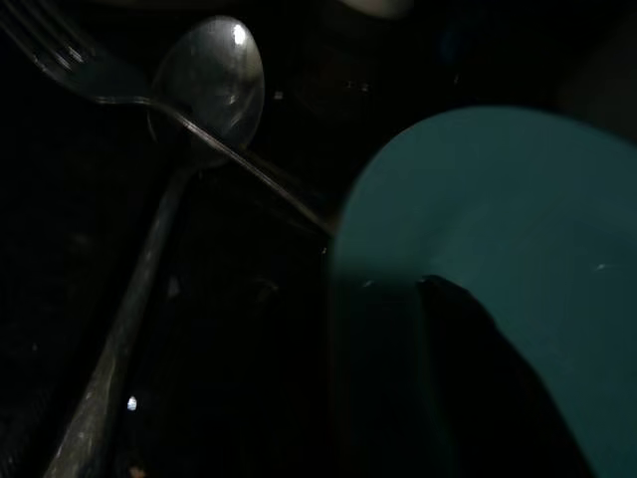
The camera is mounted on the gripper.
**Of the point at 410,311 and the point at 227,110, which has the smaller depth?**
point at 410,311

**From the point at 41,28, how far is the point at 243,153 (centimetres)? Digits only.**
8.4

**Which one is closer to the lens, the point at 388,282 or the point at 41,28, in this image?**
point at 388,282

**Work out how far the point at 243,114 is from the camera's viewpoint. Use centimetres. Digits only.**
15.9

